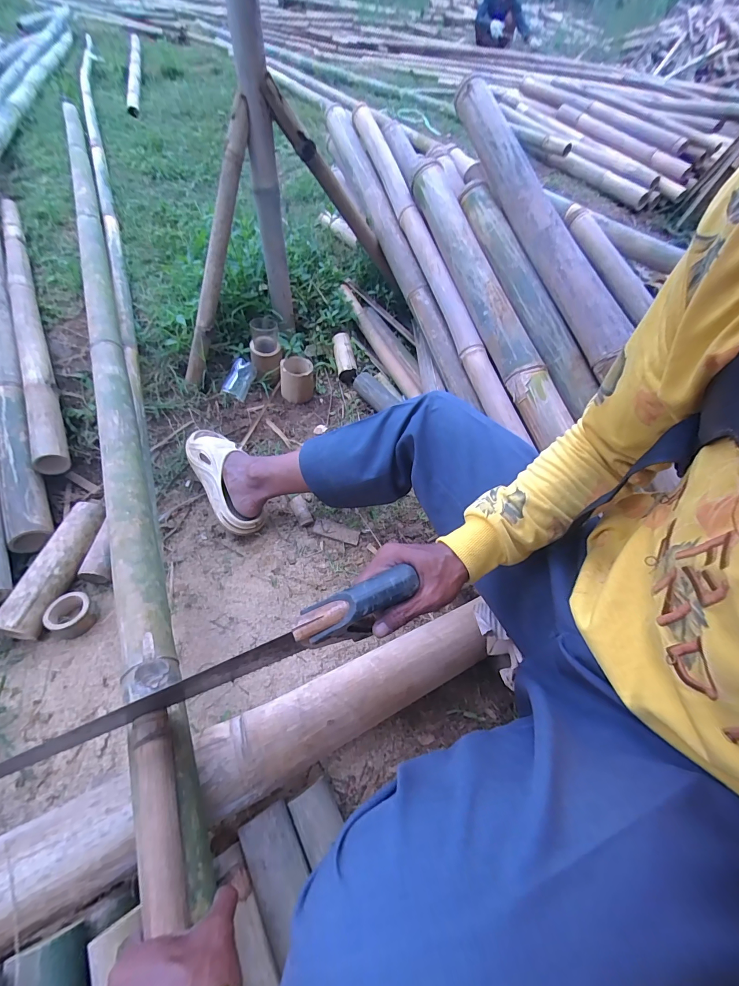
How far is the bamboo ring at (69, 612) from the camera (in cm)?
59.4
